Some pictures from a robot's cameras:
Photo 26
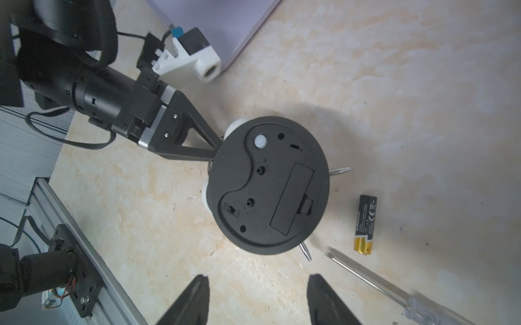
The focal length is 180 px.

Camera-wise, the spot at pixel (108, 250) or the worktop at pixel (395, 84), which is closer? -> The worktop at pixel (395, 84)
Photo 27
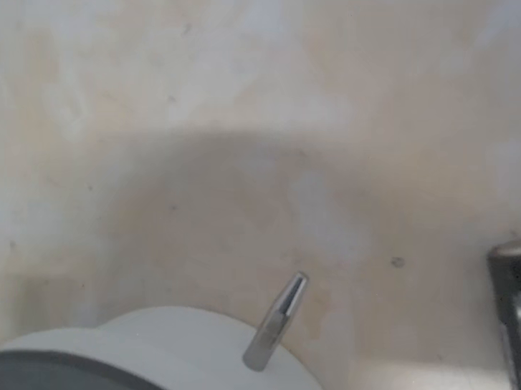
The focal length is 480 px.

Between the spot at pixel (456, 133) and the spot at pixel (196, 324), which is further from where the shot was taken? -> The spot at pixel (196, 324)
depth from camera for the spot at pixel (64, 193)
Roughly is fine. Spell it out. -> One hundred fifty-two millimetres
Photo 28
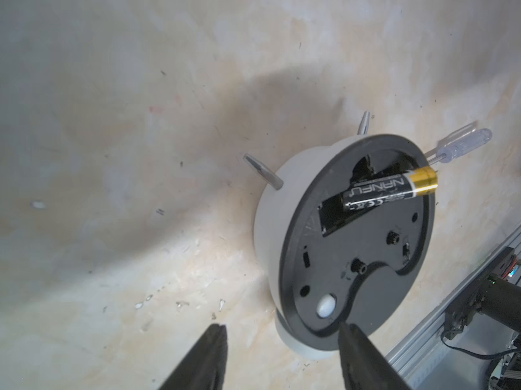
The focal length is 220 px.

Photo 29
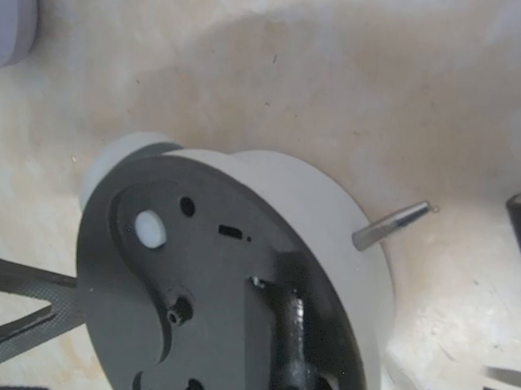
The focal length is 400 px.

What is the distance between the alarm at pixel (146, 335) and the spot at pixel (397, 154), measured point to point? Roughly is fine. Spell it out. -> One hundred two millimetres
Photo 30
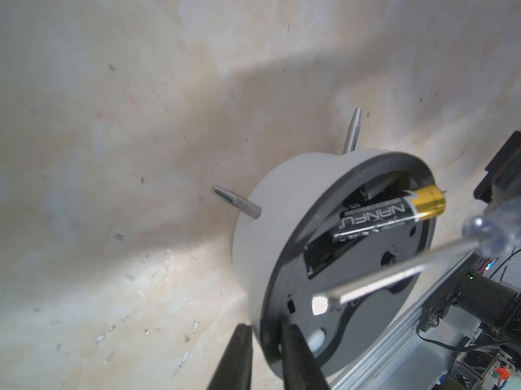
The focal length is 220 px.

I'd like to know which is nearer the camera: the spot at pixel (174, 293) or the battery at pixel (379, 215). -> The battery at pixel (379, 215)
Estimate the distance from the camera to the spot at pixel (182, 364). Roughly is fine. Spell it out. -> One hundred thirty-two millimetres
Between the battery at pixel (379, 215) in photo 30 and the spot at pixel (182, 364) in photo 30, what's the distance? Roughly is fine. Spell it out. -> One hundred forty millimetres
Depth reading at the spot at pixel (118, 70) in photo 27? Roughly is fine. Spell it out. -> One hundred thirty-nine millimetres
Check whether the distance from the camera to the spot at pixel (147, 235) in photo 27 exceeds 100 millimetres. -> Yes
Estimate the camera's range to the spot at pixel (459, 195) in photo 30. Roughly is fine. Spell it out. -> Two hundred sixty-one millimetres
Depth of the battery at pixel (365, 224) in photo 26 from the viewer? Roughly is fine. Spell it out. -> One hundred sixty millimetres
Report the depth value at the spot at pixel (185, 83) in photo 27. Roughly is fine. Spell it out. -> One hundred thirty-two millimetres
